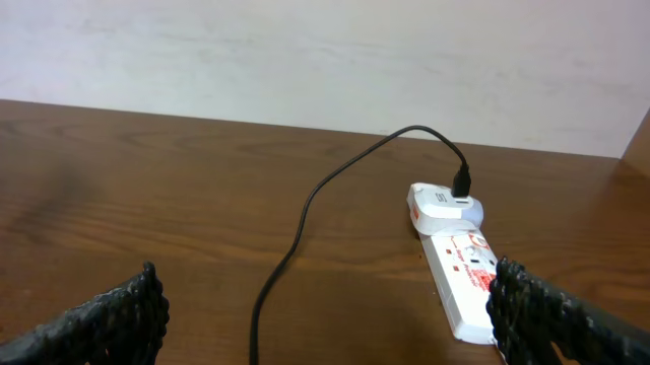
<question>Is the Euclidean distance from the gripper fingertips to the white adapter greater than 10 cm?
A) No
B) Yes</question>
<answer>B</answer>
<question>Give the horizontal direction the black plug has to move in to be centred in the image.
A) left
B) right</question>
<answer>A</answer>
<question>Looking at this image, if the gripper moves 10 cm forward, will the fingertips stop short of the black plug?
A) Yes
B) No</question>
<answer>A</answer>
